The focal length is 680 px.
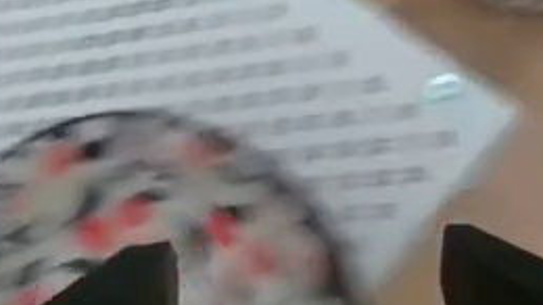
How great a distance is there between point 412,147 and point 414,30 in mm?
168

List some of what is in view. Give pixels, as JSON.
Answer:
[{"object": "floral-patterned bowl", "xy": [230, 285]}]

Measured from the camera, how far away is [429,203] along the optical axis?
22.8 cm

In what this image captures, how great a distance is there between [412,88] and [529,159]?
14.6cm

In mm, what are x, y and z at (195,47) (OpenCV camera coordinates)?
(-30, -41, 261)

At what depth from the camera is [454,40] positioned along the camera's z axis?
1.240 ft

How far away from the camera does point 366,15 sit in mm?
248

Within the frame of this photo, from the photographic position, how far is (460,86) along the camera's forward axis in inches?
9.25

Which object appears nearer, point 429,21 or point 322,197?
point 322,197

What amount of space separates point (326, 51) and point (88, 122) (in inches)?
3.64

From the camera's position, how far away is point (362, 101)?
0.792 feet

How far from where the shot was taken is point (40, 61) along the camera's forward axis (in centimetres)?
27.6

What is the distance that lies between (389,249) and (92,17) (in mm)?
151

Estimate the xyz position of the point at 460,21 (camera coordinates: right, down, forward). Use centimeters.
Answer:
(10.5, -7.3, 38.0)

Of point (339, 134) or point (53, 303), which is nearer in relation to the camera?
point (53, 303)

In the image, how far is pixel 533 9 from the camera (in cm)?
35.8

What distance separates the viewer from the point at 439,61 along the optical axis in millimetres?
239
